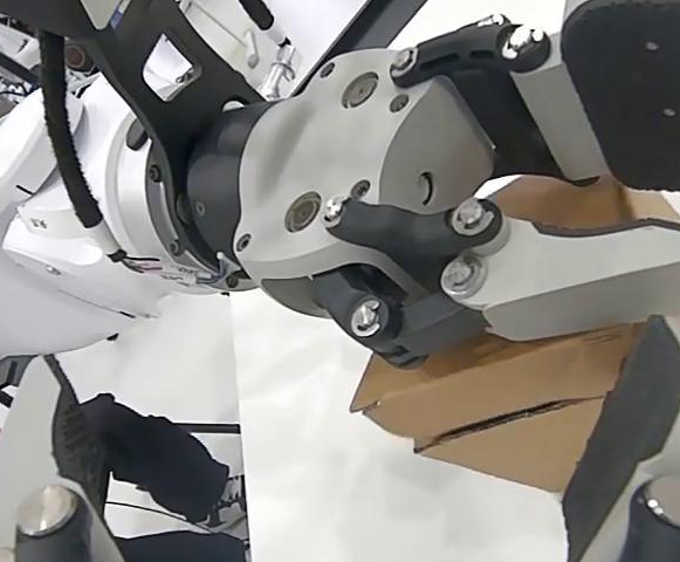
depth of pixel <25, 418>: 10 cm
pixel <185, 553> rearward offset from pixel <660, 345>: 83 cm
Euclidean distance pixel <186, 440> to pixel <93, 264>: 91 cm
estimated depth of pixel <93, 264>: 23 cm
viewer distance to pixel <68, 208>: 23 cm
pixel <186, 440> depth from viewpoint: 107 cm
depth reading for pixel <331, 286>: 14 cm
